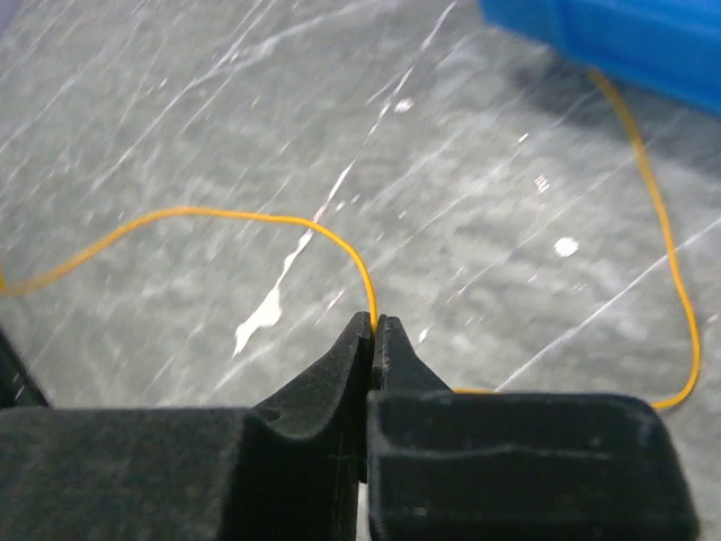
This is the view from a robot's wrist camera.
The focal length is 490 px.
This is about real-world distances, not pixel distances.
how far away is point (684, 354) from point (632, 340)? 16 mm
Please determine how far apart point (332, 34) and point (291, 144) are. 73 mm
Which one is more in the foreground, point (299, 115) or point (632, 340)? Point (632, 340)
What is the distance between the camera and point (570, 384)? 172 mm
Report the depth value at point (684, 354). 157 mm
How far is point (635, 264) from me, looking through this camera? 173 mm
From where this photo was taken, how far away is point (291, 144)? 279 mm
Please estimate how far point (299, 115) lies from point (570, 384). 204 mm
